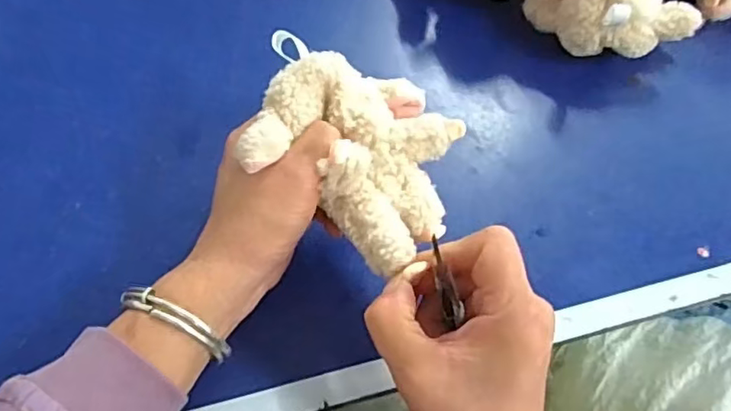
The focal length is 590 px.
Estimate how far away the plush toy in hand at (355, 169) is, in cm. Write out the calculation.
Edges: (265, 92), (446, 229)
Real size ≈ 12.9 cm
Apparent size = √((446 - 265)² + (229 - 92)²) = 227 px
Depth = focal length · real size / apparent size = 590 · 12.9 / 227 = 33.5 cm
